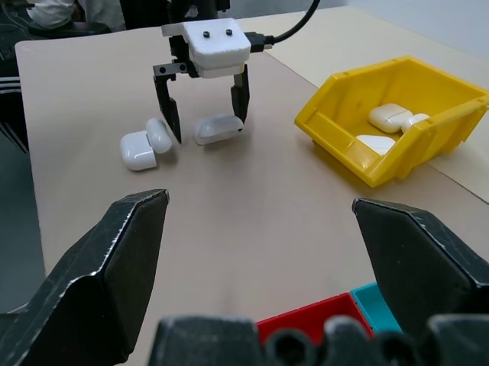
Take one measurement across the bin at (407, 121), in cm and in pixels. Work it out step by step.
True span ≈ 14.1 cm
Opposite edges: (346, 71), (446, 153)
Apparent span = √((446 - 346)² + (153 - 71)²) = 129 px
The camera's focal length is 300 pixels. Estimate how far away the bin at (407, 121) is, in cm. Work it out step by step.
Depth = focal length · true span / apparent span = 300 · 14.1 / 129 = 32.8 cm
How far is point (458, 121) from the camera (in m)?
0.289
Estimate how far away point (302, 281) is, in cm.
21.7
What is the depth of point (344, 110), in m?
0.343
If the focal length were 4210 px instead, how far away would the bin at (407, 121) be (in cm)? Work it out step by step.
Depth = focal length · true span / apparent span = 4210 · 14.1 / 129 = 460.2 cm
